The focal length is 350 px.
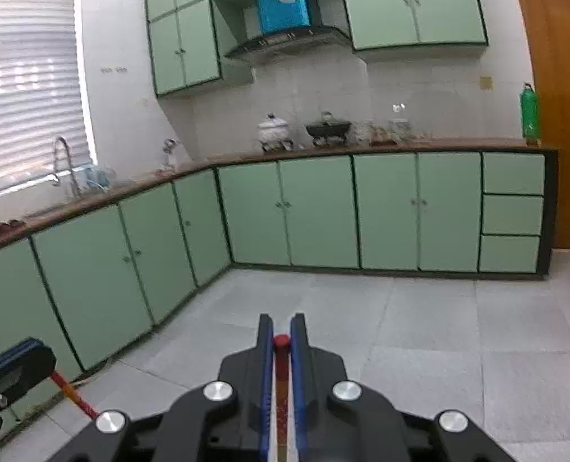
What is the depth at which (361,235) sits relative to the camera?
2009 mm

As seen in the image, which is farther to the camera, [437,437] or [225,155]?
[225,155]

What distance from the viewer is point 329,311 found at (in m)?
1.762

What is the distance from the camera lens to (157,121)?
2460 millimetres

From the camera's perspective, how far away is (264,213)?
7.353ft

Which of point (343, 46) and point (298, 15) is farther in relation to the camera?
point (343, 46)

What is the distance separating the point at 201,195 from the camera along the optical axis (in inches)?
85.04

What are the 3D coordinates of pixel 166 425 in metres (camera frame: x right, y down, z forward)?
(-0.025, 0.042, 0.062)

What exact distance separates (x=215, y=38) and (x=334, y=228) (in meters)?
1.513

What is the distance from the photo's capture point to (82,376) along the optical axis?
1333 mm

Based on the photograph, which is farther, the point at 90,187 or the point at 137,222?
the point at 90,187

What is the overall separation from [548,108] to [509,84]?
31.5cm

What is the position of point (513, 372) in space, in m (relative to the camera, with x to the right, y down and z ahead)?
(0.905, 0.551, 1.053)

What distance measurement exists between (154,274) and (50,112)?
120.6cm

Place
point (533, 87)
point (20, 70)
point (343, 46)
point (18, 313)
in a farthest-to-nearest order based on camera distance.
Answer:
1. point (343, 46)
2. point (533, 87)
3. point (20, 70)
4. point (18, 313)

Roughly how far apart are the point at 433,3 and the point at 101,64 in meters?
2.115

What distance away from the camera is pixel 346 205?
1986 millimetres

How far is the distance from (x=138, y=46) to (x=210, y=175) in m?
1.216

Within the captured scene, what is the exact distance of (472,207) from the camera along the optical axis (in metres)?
1.664

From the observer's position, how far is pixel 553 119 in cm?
167.3

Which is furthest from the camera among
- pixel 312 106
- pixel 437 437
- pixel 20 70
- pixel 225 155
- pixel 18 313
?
pixel 225 155

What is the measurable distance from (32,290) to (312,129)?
180.8 cm

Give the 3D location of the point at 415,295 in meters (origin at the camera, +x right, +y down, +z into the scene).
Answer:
(0.714, 0.347, 1.760)
